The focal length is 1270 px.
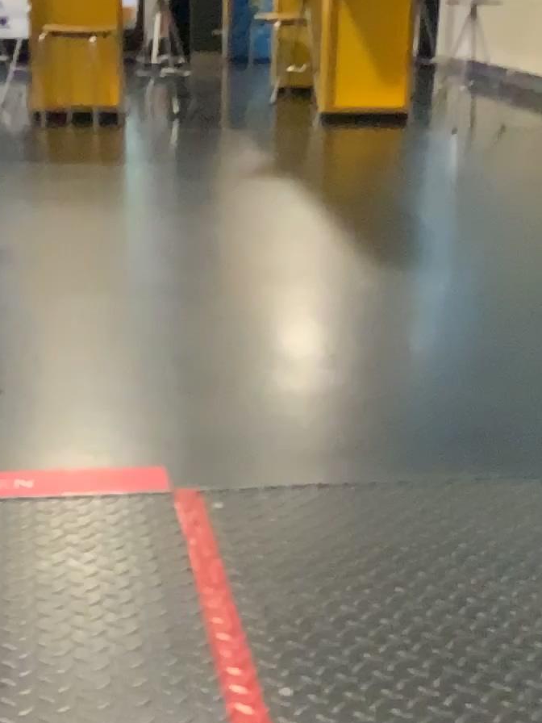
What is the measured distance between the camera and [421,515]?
6.44 ft

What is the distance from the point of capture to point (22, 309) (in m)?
3.04

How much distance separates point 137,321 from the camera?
9.70 ft

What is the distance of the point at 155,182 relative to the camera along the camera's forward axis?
4655mm

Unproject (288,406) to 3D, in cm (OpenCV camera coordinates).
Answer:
(3, 9, 242)

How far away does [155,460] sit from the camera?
2132mm

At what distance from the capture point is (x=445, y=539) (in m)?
1.88

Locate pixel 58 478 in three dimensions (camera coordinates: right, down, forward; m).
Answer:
(-0.34, 0.19, 2.03)

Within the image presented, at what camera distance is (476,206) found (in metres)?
4.37

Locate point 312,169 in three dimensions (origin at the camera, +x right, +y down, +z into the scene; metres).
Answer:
(0.16, -0.72, 4.95)

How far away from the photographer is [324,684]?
1476 mm

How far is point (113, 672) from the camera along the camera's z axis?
1.49 meters
